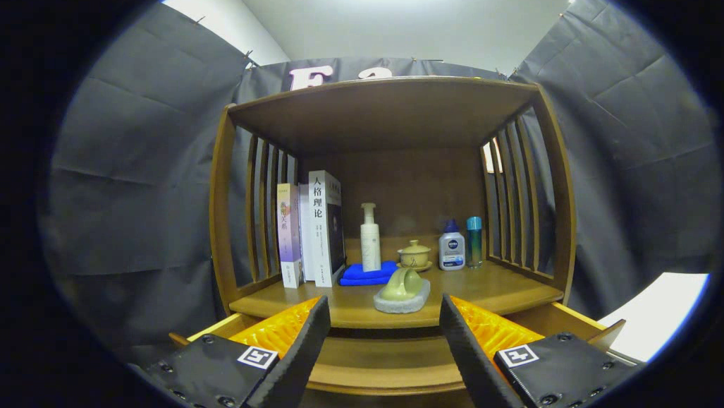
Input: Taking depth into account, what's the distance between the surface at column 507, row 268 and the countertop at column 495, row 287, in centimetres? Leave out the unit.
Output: 13.4
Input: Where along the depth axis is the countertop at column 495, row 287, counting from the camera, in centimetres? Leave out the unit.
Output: 32.6
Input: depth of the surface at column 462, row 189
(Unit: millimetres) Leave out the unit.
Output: 592
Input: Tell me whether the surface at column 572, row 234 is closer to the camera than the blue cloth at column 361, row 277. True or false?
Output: True.
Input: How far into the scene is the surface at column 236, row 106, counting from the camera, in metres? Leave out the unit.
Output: 0.339
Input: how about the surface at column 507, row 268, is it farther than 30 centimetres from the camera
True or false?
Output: True.
